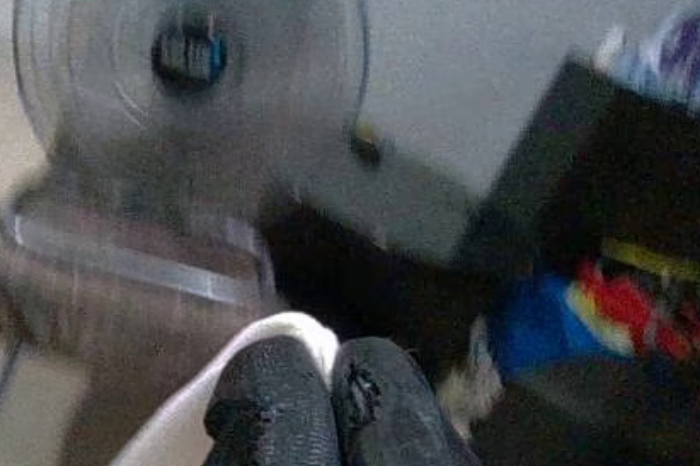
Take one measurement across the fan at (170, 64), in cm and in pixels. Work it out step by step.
Physical span ≈ 48.3 cm
Edge pixels: (16, 64), (367, 64)
Apparent span = 367 − 16 = 351 px
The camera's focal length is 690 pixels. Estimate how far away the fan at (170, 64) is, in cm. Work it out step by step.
Distance = focal length × physical span ÷ apparent span = 690 × 48.3 ÷ 351 = 94.9 cm
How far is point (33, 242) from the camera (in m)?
0.98
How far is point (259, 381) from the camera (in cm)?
7.9
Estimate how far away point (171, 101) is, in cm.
93.6
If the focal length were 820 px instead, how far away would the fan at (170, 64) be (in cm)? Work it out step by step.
Distance = focal length × physical span ÷ apparent span = 820 × 48.3 ÷ 351 = 112.8 cm
